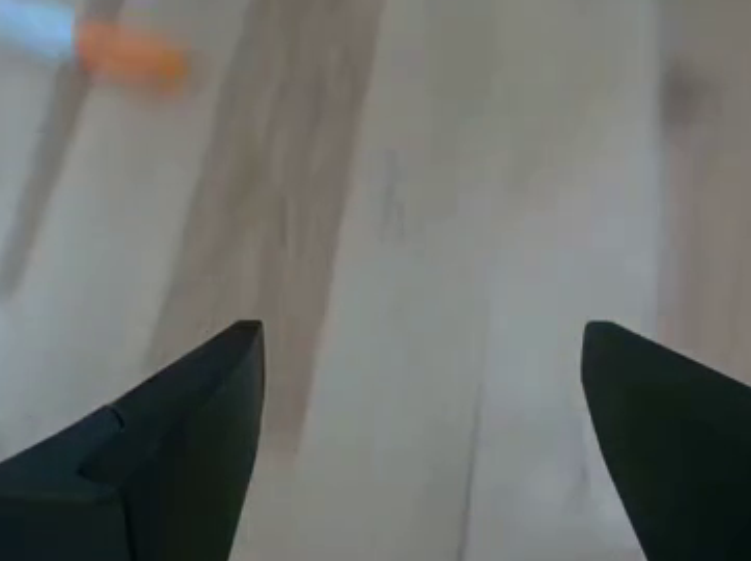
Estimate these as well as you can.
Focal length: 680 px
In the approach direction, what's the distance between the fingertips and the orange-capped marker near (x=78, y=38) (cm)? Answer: 13.2 cm
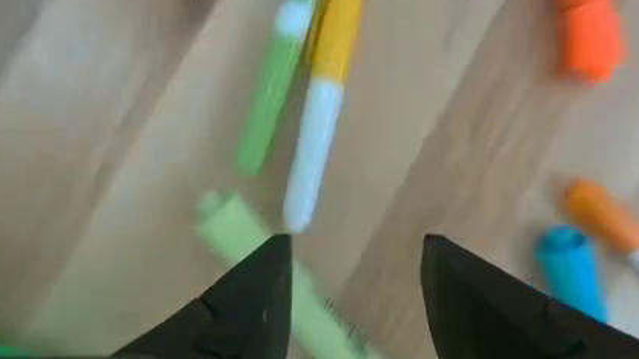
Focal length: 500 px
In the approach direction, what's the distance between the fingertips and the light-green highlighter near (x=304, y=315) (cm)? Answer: 4.3 cm
